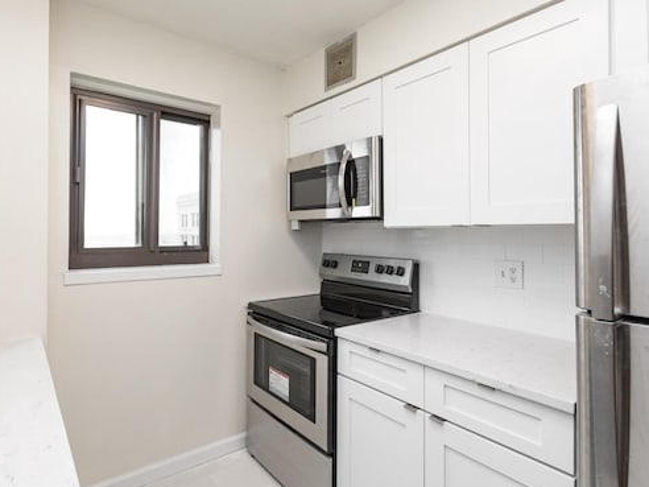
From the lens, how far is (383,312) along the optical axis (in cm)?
219

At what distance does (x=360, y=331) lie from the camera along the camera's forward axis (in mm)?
1790

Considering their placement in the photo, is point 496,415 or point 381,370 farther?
point 381,370

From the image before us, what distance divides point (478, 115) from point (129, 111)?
1.72 metres

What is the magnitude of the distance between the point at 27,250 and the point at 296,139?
154 cm

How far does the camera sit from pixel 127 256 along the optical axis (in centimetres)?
209

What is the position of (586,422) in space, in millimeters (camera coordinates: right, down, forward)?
(560, 384, 920)

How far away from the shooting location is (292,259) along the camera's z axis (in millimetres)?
2638

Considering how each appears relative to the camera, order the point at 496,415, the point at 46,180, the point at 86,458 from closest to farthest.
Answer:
the point at 496,415, the point at 46,180, the point at 86,458

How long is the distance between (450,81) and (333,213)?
32.6 inches

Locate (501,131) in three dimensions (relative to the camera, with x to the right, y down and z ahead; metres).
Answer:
(0.65, -0.42, 1.53)

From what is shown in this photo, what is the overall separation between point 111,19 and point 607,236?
2201 mm

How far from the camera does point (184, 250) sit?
2307 millimetres

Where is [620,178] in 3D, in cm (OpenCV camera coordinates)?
(59, -13, 84)

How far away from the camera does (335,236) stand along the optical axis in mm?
2700

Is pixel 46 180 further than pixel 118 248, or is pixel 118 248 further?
pixel 118 248

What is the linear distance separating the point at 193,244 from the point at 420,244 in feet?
4.26

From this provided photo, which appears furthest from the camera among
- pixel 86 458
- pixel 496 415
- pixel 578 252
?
pixel 86 458

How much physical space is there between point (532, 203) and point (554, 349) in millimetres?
559

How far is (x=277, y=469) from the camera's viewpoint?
2.13 m

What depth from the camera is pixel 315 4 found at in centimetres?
186

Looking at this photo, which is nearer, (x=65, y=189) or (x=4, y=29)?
(x=4, y=29)

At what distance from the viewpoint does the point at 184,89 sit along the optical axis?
2139mm
